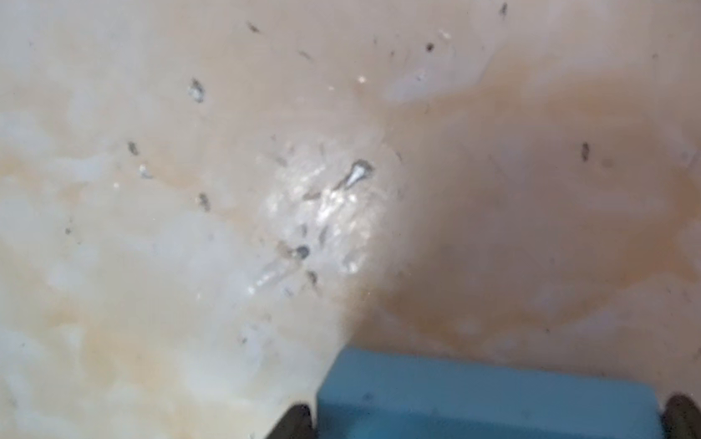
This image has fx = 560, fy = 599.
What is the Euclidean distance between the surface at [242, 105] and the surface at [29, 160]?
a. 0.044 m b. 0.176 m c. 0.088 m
a.
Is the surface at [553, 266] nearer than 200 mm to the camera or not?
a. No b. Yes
b.
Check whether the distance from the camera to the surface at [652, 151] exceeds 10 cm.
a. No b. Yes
a.
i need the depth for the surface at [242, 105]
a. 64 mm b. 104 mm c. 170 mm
b.
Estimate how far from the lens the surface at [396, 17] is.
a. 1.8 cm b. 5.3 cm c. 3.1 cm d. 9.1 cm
d.
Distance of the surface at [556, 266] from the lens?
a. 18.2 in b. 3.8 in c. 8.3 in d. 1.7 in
b.
